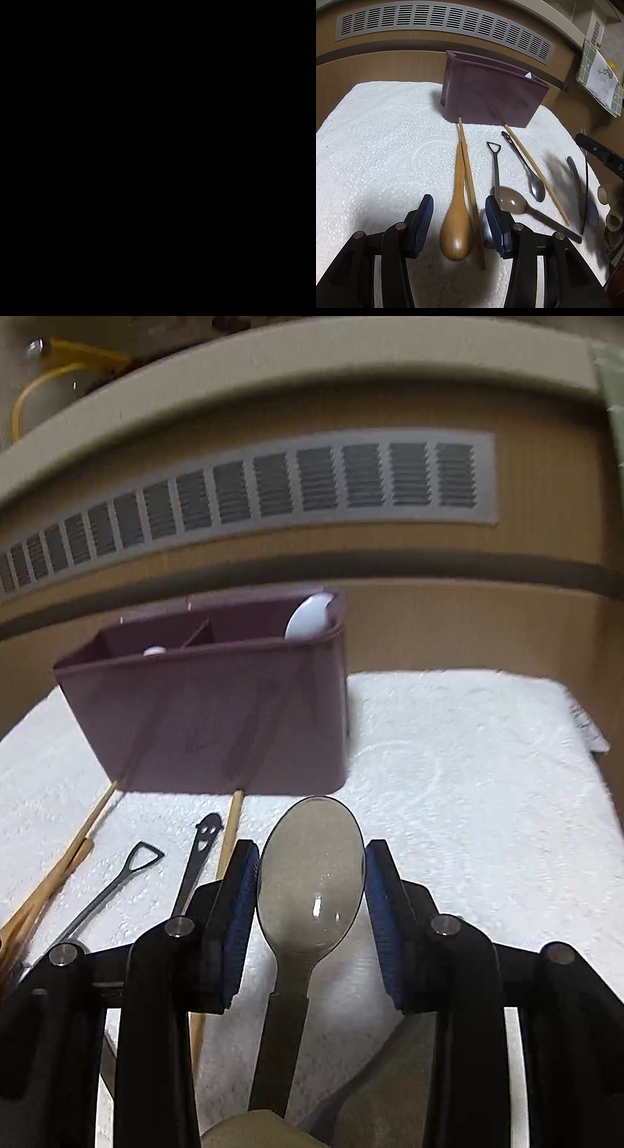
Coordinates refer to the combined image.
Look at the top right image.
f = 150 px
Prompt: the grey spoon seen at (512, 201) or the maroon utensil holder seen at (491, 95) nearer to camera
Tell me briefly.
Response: The grey spoon, it seems.

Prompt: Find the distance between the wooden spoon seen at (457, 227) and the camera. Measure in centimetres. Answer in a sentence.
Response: It's roughly 12.0 centimetres from the lens.

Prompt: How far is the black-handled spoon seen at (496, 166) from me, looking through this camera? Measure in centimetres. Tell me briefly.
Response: 19.1 centimetres, roughly.

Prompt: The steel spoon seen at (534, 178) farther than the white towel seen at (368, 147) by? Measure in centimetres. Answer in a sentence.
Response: I'd say 3.6 centimetres.

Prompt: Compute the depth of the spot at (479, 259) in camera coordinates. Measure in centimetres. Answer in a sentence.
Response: It's roughly 10.8 centimetres from the lens.

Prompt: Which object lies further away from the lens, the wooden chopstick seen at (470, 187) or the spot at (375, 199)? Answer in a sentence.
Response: The wooden chopstick seen at (470, 187), it's more distant.

